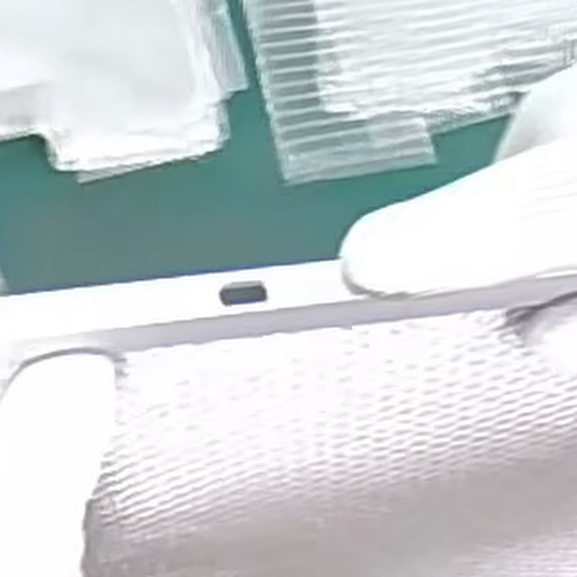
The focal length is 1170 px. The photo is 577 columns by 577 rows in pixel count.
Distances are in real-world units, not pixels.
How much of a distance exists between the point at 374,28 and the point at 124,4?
15.5cm

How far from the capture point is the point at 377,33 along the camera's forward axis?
2.355 ft

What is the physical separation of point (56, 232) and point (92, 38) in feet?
0.397

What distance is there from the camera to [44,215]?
2.322ft

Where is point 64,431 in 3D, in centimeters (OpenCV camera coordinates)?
(-4.6, 2.9, 23.6)

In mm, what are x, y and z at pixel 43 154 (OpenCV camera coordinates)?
(-149, -82, 703)

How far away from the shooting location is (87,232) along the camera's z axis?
71.0cm

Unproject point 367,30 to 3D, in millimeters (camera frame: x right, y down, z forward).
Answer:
(48, -157, 719)

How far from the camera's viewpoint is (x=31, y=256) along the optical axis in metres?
0.710

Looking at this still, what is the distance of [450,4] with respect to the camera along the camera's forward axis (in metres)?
0.727

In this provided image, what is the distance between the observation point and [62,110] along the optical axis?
0.693 meters

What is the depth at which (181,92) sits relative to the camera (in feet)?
2.304

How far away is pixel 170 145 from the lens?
699 millimetres

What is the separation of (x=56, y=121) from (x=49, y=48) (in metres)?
0.049

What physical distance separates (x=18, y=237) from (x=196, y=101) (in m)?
0.136

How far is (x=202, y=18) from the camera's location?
720 millimetres
